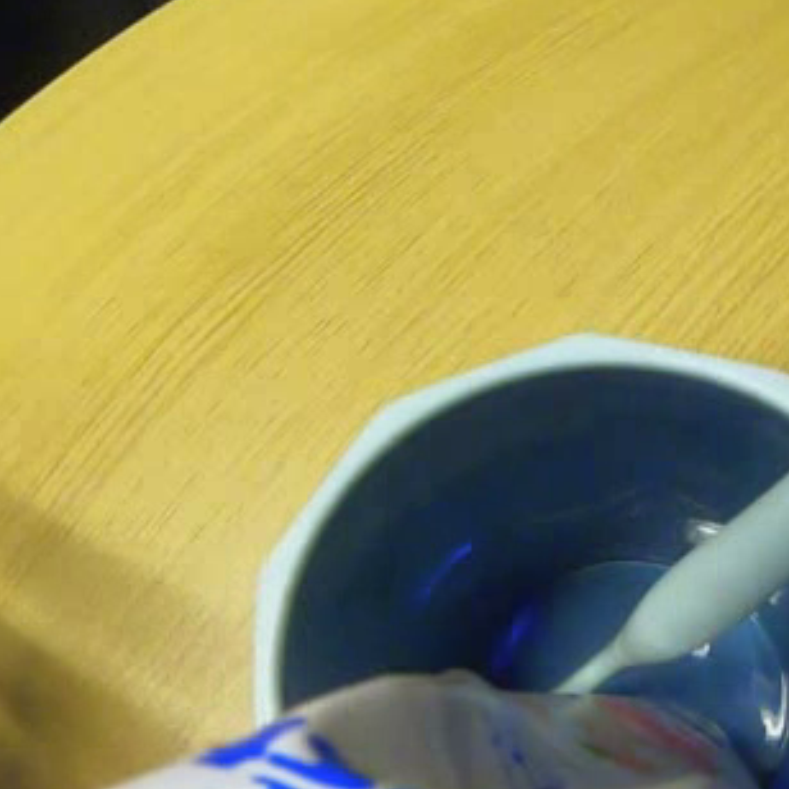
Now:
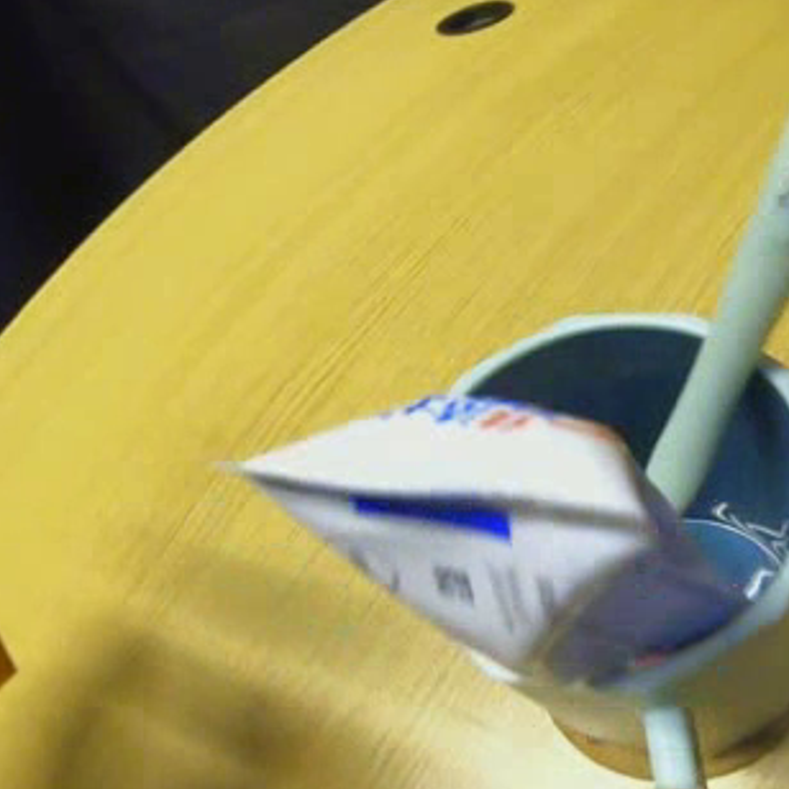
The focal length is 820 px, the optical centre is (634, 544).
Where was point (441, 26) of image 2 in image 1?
out of view
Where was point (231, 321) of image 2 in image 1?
[136, 235]
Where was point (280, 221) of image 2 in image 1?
[213, 122]
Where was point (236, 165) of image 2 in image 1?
[182, 52]
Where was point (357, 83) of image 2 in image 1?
out of view
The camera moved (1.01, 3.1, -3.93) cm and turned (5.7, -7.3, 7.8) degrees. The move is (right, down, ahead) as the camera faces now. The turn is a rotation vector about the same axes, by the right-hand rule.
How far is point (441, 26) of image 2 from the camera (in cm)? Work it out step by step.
Same point in image 1: out of view, so can't triangulate
Estimated depth ≈ 41.0 cm
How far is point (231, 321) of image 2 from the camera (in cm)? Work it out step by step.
Same point in image 1: (136, 235)
Lens distortion: too large to triangulate
Estimated depth ≈ 32.1 cm
